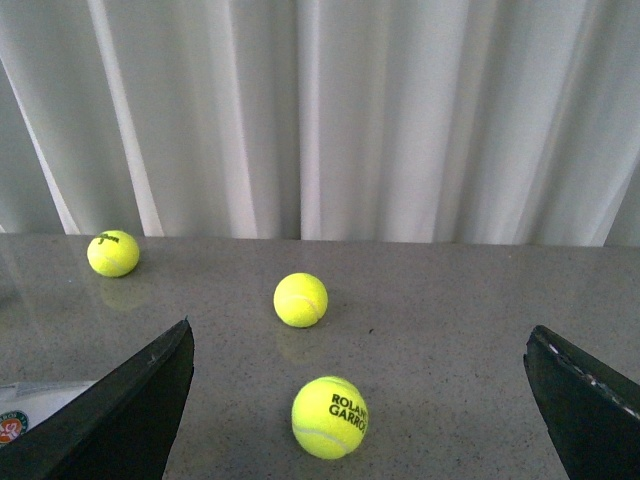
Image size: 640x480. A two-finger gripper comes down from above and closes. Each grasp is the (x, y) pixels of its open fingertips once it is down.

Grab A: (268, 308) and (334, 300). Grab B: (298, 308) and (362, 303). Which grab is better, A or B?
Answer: A

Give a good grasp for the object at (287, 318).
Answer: [[268, 304], [333, 300]]

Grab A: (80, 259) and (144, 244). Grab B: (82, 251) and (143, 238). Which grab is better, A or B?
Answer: A

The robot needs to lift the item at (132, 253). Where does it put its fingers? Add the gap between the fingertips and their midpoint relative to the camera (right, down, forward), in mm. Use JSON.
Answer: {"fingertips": [[81, 261], [145, 248]], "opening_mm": 87, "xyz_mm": [-304, 15, 584]}

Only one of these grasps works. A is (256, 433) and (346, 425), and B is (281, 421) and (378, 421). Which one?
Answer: B

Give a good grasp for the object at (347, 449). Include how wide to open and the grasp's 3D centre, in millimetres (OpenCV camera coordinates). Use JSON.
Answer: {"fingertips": [[281, 416], [379, 421]], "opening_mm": 87, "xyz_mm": [8, 155, 353]}

